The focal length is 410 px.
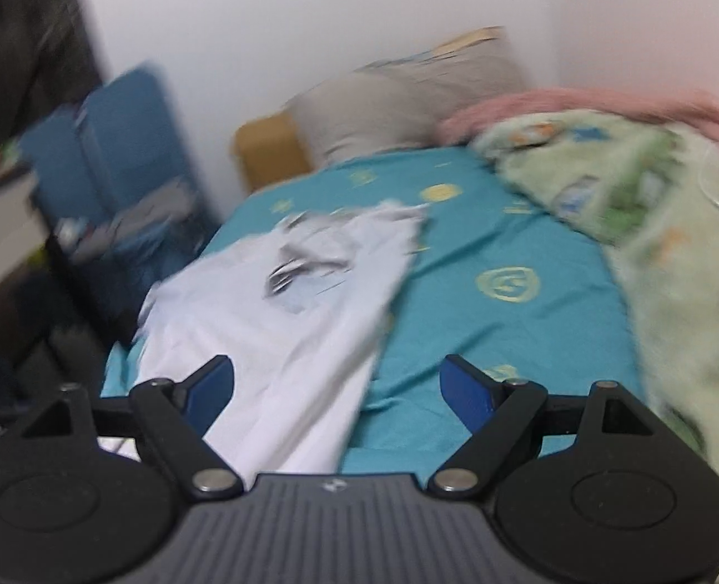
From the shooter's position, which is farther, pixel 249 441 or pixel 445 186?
pixel 445 186

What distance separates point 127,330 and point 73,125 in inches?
32.51

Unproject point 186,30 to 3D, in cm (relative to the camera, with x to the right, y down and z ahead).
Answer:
(-56.9, -86.2, 108.3)

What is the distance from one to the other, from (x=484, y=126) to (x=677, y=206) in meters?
0.60

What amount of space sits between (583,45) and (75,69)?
1822 millimetres

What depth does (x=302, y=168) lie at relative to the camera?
1.17m

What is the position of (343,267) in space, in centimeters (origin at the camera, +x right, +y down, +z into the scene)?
(-2.1, -3.3, 57.0)

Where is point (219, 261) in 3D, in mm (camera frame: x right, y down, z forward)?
(-251, -53, 711)

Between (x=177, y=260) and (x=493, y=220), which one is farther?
(x=177, y=260)

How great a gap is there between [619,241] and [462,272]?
0.715 ft

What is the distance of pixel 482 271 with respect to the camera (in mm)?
551

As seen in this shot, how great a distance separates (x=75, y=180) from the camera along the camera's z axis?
1.27 m

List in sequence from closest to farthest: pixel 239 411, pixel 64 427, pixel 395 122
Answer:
pixel 64 427
pixel 239 411
pixel 395 122

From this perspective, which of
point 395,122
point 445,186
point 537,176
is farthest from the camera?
point 395,122

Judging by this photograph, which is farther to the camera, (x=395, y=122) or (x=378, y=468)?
(x=395, y=122)

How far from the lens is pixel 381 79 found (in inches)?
40.37

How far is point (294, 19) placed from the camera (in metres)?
1.07

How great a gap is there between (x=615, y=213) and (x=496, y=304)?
199 millimetres

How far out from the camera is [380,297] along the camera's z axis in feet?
1.55

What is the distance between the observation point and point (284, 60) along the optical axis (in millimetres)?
1146

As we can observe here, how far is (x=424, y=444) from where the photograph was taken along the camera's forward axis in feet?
1.06

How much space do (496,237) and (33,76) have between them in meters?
1.90

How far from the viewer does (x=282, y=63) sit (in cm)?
115.1
